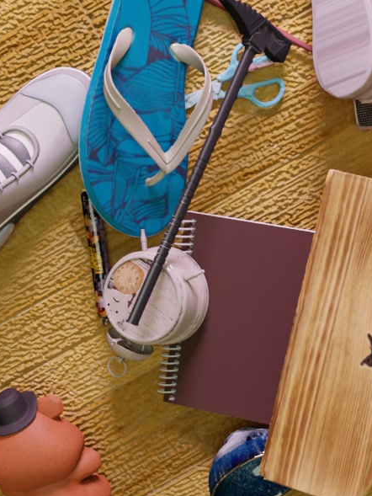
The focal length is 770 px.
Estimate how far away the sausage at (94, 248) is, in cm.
81.8
